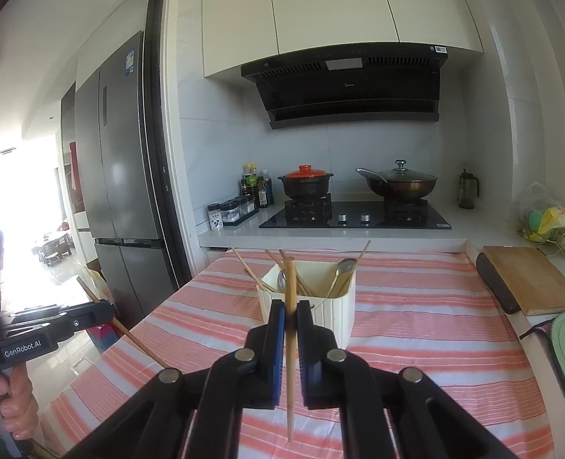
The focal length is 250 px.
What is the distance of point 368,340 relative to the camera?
41.1 centimetres

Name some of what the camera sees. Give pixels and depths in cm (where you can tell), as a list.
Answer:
- pale chopstick (291, 349)
- stove (355, 216): 100.1 cm
- red-lidded pot (304, 182): 103.7 cm

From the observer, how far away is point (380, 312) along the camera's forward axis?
48.4cm

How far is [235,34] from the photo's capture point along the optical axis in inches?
34.11

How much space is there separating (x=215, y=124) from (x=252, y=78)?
0.966 feet

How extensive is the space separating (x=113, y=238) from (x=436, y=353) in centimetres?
156.5

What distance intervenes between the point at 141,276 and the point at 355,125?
4.701 feet

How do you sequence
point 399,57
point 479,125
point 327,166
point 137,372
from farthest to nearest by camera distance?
1. point 327,166
2. point 479,125
3. point 399,57
4. point 137,372

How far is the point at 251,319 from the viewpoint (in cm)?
52.2

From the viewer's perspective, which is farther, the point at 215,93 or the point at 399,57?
the point at 215,93

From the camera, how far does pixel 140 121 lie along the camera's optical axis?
87.3 cm

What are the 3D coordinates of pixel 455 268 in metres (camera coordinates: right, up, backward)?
(0.511, -0.110, -0.589)

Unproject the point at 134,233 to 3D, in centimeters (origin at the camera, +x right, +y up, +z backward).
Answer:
(-76.0, -1.4, -110.0)

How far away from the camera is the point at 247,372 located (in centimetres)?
7.1

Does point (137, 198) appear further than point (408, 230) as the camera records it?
Yes

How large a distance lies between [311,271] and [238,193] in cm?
93.7

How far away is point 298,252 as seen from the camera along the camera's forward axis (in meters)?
0.847

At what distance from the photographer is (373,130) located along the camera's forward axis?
1.169m
